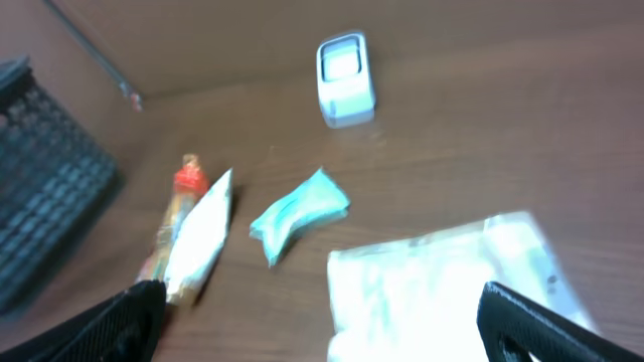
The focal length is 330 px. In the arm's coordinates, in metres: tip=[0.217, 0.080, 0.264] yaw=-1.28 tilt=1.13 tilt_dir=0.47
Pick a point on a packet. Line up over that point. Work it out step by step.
Packet: at (314, 205)
Where the gripper would land: below the image
Offset right in the image ≈ -0.105 m
Offset up in the image ≈ 0.217 m
Image right, in the arm's axes = (cos(yaw), sin(yaw)) = (cos(-1.28), sin(-1.28)) = (0.287, -0.958)
Image up, in the arm's axes = (-sin(yaw), cos(yaw)) = (0.958, 0.287)
Move = offset right · image right + offset up · image up = -0.105 · (0.287, -0.958) + 0.217 · (0.958, 0.287) = (0.178, 0.163) m
Target = tip + move = (0.217, 0.080) + (0.178, 0.163) = (0.395, 0.243) m
Length of the move = √(0.178² + 0.163²) = 0.241 m
Lined up before the move (within 0.02 m)? 0.241 ≥ 0.02, so no
